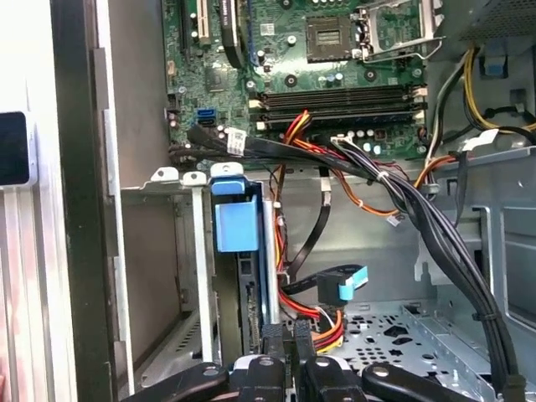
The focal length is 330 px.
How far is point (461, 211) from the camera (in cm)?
23.7
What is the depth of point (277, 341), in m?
0.14
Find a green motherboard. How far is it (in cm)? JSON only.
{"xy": [302, 63], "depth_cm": 31.5}
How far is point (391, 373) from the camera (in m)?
0.11
